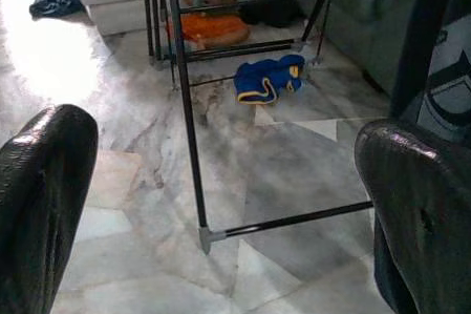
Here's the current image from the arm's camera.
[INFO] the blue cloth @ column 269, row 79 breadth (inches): 9.0
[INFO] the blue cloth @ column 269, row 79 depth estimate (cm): 139.4
